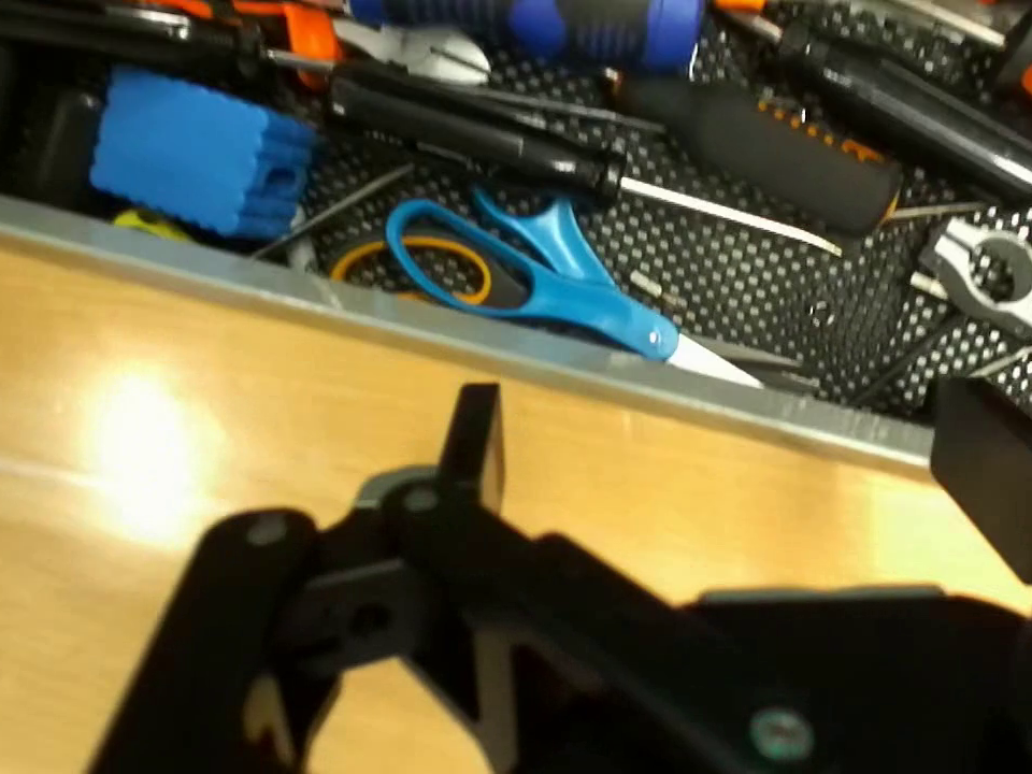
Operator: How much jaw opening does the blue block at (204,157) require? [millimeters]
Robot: 45
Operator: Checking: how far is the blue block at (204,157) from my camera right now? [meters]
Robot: 0.27
